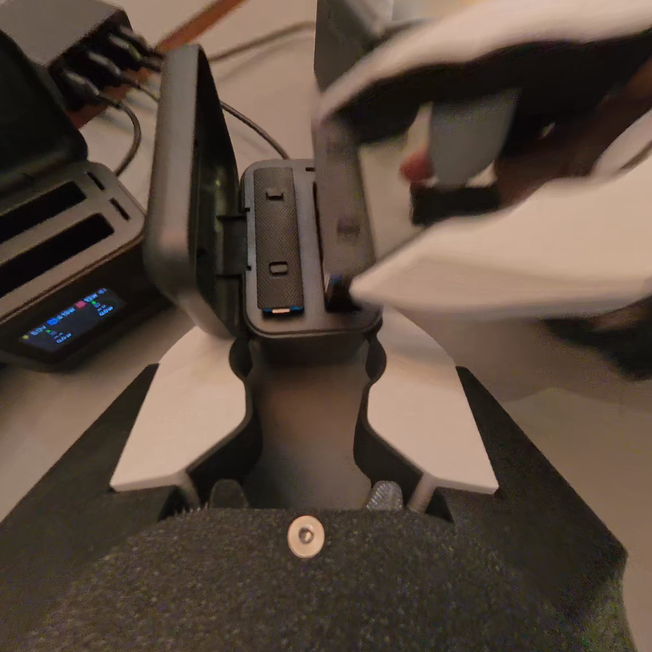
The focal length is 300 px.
**Question:** Which one is less deep in the scene, the spot at (x=469, y=325) or the spot at (x=430, y=97)?
**Answer:** The spot at (x=430, y=97).

**Question:** Which one is less deep in the scene, the spot at (x=455, y=293) or the spot at (x=536, y=398)?
**Answer:** The spot at (x=455, y=293).

**Question:** Which one is less deep in the scene, the spot at (x=609, y=79) or the spot at (x=361, y=486)?
**Answer:** The spot at (x=609, y=79).

**Question:** please estimate depth for the spot at (x=384, y=230)
Use cm.
**Answer:** 18.0 cm.

